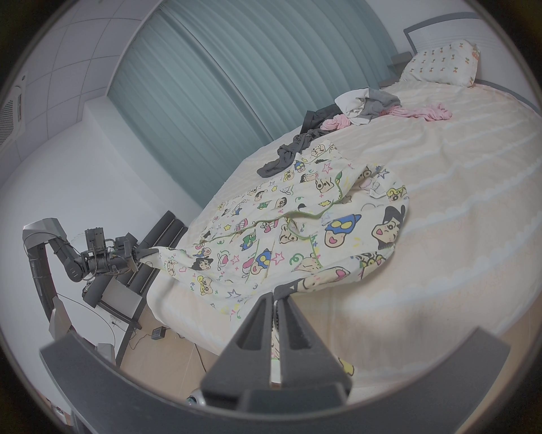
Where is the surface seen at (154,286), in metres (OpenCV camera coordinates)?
(-0.478, 0.287, 0.468)

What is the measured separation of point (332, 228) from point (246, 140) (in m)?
1.708

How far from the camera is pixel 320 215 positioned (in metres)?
0.231

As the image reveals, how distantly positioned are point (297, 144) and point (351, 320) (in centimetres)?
62.5

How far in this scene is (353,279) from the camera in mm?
111

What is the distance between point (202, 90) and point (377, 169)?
1923 millimetres

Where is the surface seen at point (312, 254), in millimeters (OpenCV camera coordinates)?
(55, 50, 186)

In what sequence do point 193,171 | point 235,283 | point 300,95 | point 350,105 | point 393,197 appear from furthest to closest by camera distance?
point 193,171 → point 300,95 → point 350,105 → point 235,283 → point 393,197

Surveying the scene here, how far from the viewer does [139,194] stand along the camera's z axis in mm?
1593

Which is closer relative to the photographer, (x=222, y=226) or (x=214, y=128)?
(x=222, y=226)

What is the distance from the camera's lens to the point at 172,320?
0.951 feet

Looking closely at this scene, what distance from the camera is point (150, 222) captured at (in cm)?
168.6

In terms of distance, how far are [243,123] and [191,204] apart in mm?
1552

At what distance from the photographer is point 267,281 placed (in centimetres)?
19.9

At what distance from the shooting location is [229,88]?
1.198m

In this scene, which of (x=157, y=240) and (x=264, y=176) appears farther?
(x=157, y=240)

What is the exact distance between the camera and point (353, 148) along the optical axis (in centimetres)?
35.0

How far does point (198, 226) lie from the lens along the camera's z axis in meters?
0.672

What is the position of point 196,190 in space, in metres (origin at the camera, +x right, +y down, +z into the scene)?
(-1.193, -0.435, 2.190)

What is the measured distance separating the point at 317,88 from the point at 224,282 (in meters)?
1.698

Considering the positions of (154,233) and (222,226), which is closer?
(222,226)

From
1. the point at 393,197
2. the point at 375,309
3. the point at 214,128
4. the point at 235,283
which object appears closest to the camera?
the point at 375,309

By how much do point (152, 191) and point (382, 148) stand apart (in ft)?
8.159
